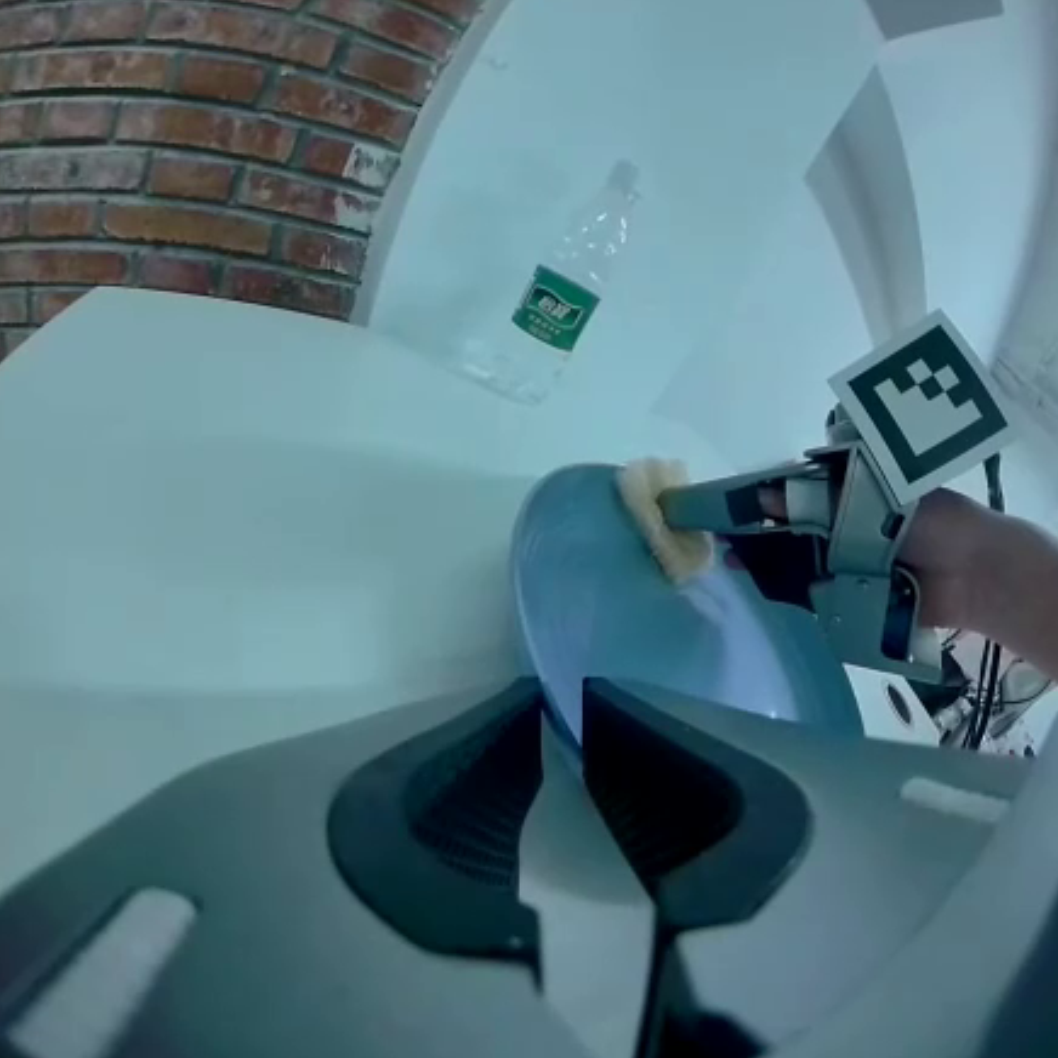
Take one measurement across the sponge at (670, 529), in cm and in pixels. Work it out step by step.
True size ≈ 8.5 cm
Endpoints: (644, 459), (690, 582)
Size in the image = √((690 − 644)² + (582 − 459)²) = 131 px
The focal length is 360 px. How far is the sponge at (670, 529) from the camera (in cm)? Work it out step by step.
Depth = focal length × true size ÷ size in the image = 360 × 8.5 ÷ 131 = 23.4 cm
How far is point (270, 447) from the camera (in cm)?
15.8
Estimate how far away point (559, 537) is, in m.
0.18
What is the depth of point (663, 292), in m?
0.41
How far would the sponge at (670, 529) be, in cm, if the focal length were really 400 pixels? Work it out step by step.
Depth = focal length × true size ÷ size in the image = 400 × 8.5 ÷ 131 = 26.0 cm
